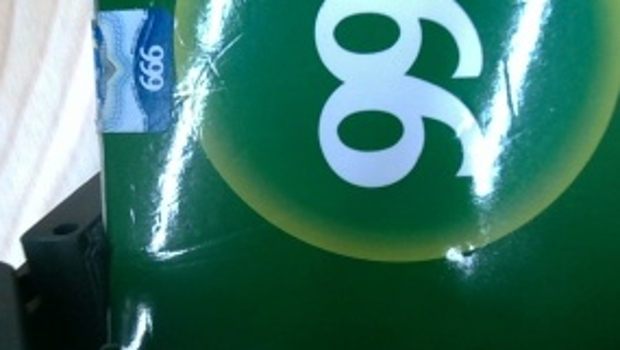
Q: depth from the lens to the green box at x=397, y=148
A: 6.7 centimetres
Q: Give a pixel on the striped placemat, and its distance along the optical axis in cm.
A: I can't tell, because I don't see any striped placemat.
